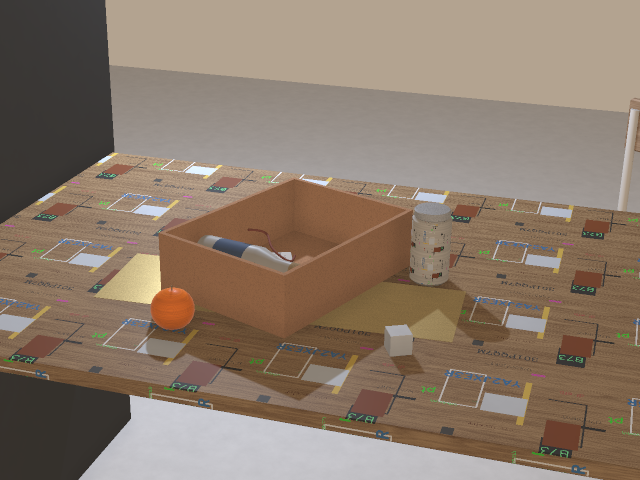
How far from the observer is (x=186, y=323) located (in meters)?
1.865

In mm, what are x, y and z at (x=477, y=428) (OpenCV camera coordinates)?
(236, 283, 1604)

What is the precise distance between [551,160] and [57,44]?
340.7cm

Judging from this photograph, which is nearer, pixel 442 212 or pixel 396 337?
pixel 396 337

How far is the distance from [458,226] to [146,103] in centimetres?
415.7

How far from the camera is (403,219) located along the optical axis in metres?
2.084

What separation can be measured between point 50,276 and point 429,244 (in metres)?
0.735

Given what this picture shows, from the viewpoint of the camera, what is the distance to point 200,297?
1959 millimetres

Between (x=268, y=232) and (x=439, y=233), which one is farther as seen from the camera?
(x=268, y=232)

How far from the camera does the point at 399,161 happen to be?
5.317m

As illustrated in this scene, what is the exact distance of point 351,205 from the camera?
2.186 metres

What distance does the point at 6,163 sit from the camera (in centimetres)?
231.3

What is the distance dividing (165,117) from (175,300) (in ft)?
13.896

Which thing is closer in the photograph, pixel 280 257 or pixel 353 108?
pixel 280 257

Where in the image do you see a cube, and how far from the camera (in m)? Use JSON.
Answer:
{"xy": [398, 340], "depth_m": 1.794}

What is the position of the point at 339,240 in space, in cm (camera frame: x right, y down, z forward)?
(4.1, 0.1, 223.4)

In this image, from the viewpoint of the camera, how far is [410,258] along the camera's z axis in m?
2.071

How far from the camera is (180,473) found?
9.414ft
